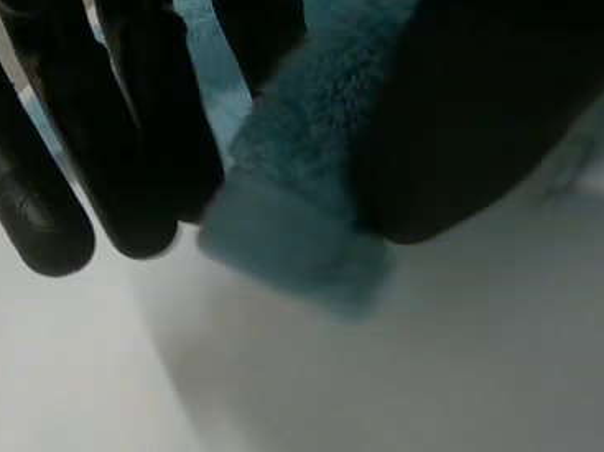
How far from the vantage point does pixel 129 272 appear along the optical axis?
24.5 cm

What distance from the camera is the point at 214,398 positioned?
172mm

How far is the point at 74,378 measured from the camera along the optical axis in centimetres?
22.9

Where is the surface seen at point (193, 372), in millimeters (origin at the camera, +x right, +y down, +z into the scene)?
(-32, 43, 184)

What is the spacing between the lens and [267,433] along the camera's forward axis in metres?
0.153

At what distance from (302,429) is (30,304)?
200mm

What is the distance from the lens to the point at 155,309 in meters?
0.216

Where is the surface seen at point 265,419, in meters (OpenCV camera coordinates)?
(-0.009, 0.048, 0.156)

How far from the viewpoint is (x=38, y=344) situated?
267mm

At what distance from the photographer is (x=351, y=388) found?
0.146 metres

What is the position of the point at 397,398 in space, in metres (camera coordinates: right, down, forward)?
(0.020, 0.037, 0.137)

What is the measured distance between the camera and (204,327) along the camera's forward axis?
192mm

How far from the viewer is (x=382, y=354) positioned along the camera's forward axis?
0.146 m
